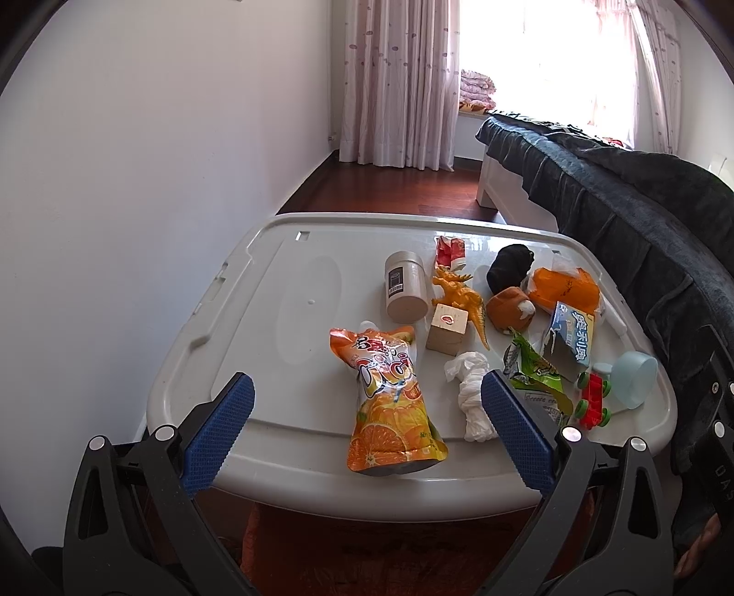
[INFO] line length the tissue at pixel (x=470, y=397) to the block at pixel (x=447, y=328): 2.9 in
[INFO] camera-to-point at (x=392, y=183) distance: 64.6 in
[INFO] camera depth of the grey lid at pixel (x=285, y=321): 12.3 in
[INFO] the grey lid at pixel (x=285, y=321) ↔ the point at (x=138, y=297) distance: 15.9 in
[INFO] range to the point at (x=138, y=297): 17.4 in
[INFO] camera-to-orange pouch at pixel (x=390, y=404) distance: 7.4 in
